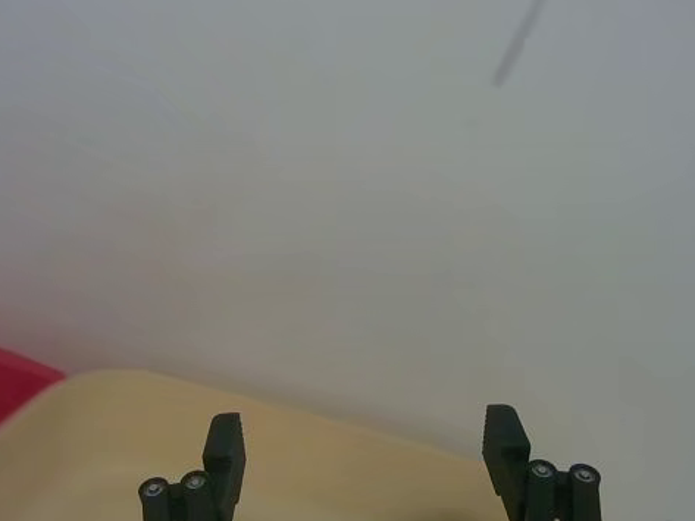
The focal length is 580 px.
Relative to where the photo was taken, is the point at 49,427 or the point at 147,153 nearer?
the point at 49,427

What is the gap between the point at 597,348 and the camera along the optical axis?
1.325 ft

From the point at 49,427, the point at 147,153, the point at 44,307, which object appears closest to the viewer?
the point at 49,427

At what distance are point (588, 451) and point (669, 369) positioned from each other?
85 millimetres

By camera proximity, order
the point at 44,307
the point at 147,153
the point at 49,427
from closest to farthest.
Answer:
the point at 49,427 < the point at 147,153 < the point at 44,307

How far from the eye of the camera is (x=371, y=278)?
407 mm

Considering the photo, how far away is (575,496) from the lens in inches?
5.38

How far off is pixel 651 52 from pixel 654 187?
0.080 metres

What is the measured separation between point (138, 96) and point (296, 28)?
0.114 m

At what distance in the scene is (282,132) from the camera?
38.4 centimetres

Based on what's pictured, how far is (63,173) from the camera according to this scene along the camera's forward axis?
41.0 centimetres

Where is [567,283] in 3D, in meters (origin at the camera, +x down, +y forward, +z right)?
(0.016, 0.393, 0.149)

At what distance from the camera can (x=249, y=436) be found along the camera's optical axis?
1.295ft

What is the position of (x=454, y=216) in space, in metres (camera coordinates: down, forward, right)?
(-0.029, 0.388, 0.071)

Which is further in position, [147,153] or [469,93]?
[147,153]

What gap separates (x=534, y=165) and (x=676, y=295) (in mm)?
133

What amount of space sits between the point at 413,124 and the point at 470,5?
0.245 feet

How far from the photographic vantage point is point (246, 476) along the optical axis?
403mm

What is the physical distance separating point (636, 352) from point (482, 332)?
0.107m

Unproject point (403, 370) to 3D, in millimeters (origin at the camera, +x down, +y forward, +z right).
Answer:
(82, 425, 41)

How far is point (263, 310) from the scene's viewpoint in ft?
1.392

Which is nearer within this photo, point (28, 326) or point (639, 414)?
point (639, 414)

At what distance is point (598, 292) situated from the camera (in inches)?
15.45
